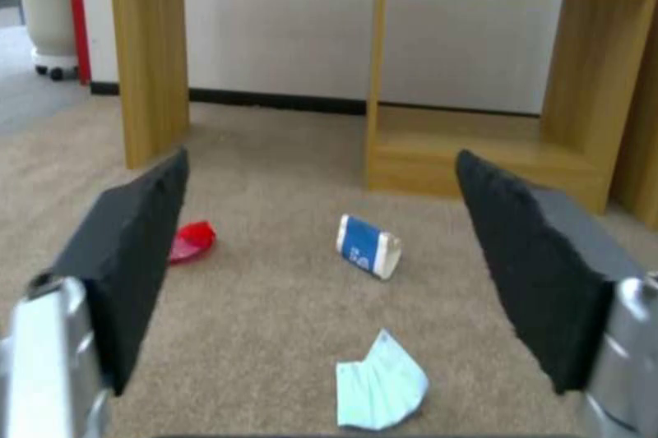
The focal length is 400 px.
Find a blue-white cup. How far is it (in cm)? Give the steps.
Pixel: (368, 247)
Edge pixels: (337, 232), (398, 262)
Apparent size = √((398 − 337)² + (262 − 232)²) = 68 px
True size ≈ 12.6 cm
Depth = focal length × true size ÷ apparent size = 400 × 12.6 ÷ 68 = 74.1 cm
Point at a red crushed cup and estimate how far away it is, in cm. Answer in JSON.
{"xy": [191, 241], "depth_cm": 78.4}
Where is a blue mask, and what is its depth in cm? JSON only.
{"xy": [381, 387], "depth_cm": 52.4}
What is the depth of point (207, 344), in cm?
61.3
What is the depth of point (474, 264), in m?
0.80
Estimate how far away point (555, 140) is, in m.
1.11
